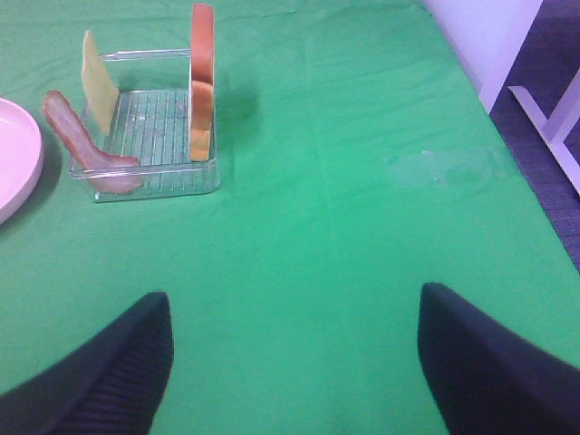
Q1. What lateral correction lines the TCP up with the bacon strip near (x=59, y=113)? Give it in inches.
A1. 7.7 inches left, approximately.

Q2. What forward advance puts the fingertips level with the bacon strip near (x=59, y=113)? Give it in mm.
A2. 305 millimeters from the fingertips.

